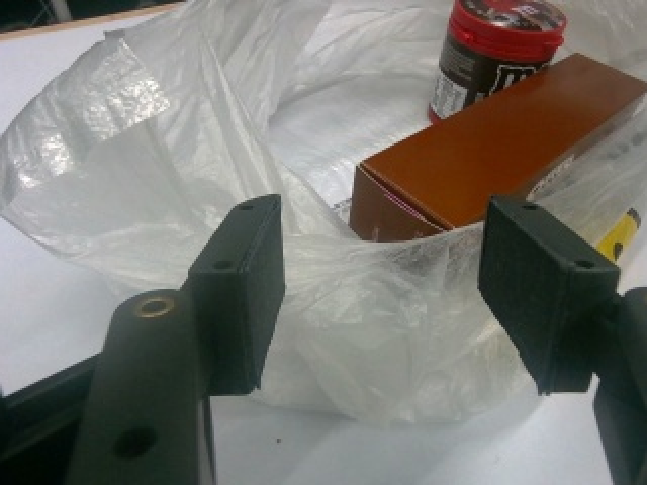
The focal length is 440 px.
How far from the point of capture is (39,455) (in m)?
0.067

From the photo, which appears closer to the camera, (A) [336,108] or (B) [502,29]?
(B) [502,29]

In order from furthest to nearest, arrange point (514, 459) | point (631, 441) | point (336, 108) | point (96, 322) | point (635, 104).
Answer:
point (336, 108) > point (635, 104) > point (96, 322) > point (514, 459) > point (631, 441)

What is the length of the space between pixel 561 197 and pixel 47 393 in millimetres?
186

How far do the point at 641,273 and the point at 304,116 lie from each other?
0.696 feet

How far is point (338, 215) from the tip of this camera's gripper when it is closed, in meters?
0.115

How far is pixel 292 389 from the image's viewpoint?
0.517ft

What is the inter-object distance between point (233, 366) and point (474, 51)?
224mm

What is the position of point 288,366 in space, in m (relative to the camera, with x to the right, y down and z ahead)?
(-0.012, 0.044, 0.156)

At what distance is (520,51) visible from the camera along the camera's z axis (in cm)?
22.8

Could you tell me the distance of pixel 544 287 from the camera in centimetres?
7.7

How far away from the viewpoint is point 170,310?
0.256 ft

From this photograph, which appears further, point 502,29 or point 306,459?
point 502,29

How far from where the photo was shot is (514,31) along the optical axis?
0.730 ft

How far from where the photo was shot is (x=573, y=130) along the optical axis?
0.638 feet

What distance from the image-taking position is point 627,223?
7.89 inches

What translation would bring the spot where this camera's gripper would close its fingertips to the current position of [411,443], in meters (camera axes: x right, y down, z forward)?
(0.018, 0.076, 0.046)

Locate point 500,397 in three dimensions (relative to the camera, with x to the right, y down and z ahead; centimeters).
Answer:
(6.7, 5.9, 16.2)

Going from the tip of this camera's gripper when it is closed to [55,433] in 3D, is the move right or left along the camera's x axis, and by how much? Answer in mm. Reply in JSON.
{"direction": "left", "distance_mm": 52}

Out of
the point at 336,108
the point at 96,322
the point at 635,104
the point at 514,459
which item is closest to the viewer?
the point at 514,459

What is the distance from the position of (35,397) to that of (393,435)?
11.8 cm

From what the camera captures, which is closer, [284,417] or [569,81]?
[284,417]

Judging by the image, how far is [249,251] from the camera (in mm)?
85

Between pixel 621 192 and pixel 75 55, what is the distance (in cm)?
36.6

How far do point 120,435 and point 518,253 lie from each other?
0.244 ft

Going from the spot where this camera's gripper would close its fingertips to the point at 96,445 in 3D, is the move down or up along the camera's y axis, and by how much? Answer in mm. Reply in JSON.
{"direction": "down", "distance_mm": 28}

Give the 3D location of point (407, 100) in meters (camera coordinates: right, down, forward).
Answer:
(0.060, -0.101, 0.306)
